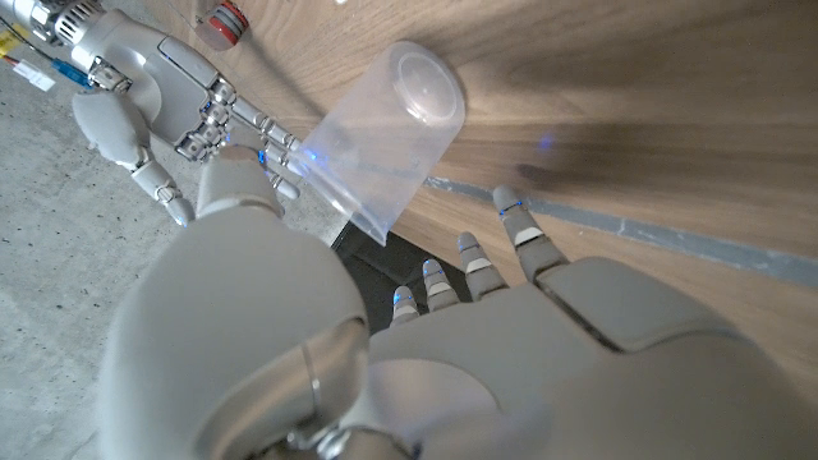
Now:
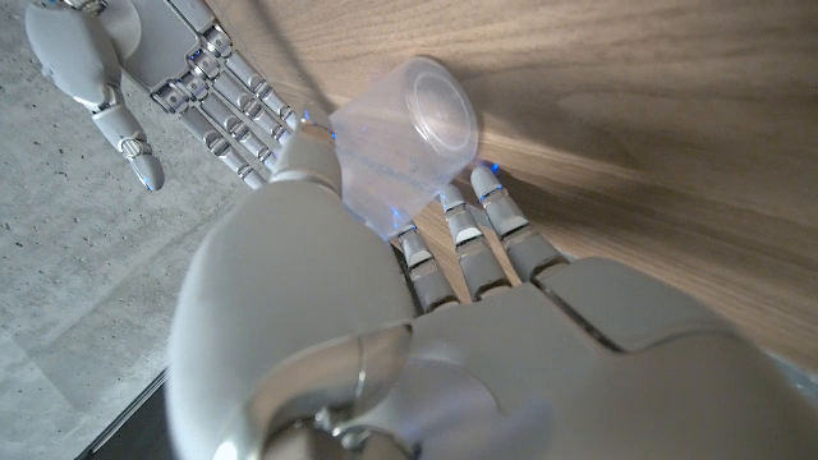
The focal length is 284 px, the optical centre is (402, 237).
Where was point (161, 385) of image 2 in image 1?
hidden
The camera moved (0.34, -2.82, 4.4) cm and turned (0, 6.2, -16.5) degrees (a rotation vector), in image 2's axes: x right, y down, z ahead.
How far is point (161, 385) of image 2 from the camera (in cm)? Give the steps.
Match in image 1: hidden, so can't triangulate
Estimated depth ~ 77.0 cm
